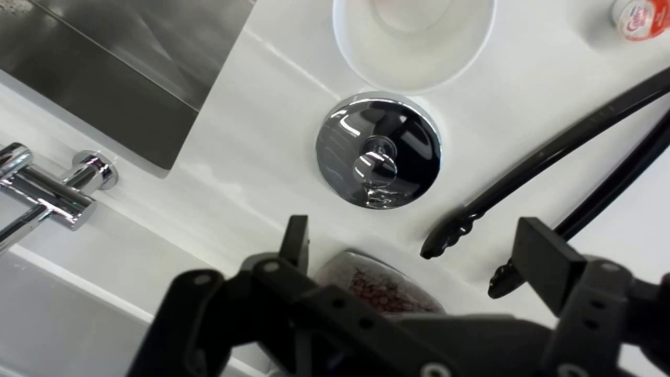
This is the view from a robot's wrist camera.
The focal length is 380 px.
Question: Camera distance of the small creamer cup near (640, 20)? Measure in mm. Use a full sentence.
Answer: The distance from the camera to the small creamer cup near (640, 20) is 276 mm.

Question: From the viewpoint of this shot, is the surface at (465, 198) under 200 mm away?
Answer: no

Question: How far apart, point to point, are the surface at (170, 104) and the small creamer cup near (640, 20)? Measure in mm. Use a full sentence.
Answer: In the real scene, the surface at (170, 104) and the small creamer cup near (640, 20) are separated by 529 mm, point to point.

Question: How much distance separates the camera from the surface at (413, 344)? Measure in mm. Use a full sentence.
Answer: The distance between the lens and the surface at (413, 344) is 75 mm.

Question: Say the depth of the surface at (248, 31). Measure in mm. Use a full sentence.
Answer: The depth at the surface at (248, 31) is 351 mm.

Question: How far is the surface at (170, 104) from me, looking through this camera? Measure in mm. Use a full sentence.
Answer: Relative to the camera, the surface at (170, 104) sits at a depth of 546 mm.

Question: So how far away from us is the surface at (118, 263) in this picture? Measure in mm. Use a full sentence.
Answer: From the viewpoint of this photo, the surface at (118, 263) is 478 mm away.

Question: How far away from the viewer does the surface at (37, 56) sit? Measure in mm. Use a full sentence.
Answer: From the viewpoint of this photo, the surface at (37, 56) is 489 mm away.

